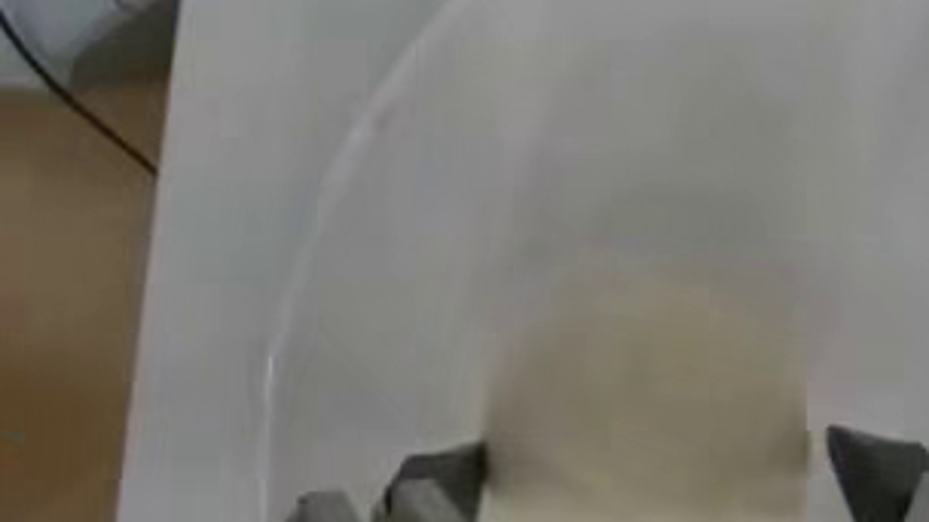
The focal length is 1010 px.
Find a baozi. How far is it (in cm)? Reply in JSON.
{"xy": [643, 383], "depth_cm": 26.2}
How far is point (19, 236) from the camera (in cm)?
94.3
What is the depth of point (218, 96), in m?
0.237
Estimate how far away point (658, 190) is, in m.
0.243
